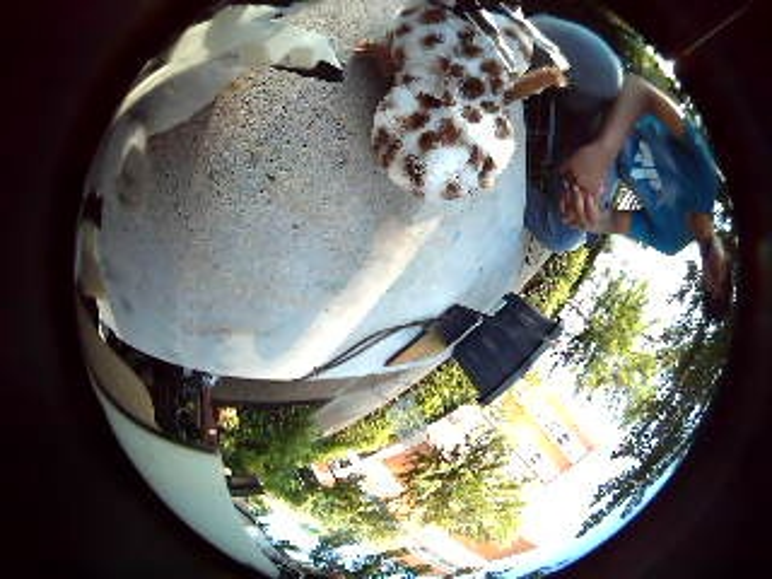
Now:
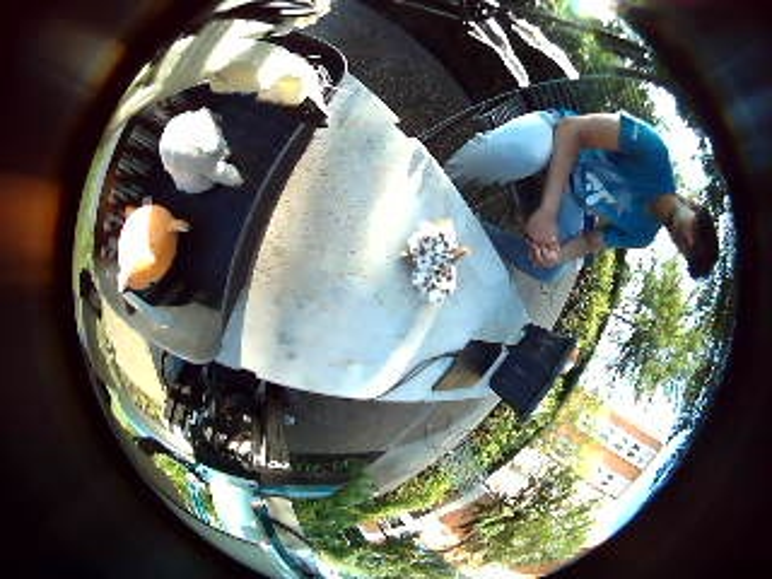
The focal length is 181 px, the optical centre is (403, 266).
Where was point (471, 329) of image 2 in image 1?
[459, 290]
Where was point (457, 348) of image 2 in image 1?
[431, 315]
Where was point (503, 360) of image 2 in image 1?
[473, 329]
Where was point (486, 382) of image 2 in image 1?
[449, 351]
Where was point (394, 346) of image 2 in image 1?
[315, 306]
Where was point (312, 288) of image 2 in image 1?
out of view
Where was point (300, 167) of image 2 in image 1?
out of view
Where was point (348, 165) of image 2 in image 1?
out of view
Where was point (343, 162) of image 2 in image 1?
out of view
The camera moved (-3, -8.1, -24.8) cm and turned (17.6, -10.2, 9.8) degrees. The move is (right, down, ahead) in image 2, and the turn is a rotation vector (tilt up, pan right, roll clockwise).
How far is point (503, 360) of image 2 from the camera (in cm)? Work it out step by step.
Same point in image 1: (473, 329)
Lens distortion: too large to triangulate
Estimated depth ≈ 86.3 cm
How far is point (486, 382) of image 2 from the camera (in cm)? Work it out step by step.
Same point in image 1: (449, 351)
Lens distortion: too large to triangulate
Estimated depth ≈ 86.1 cm
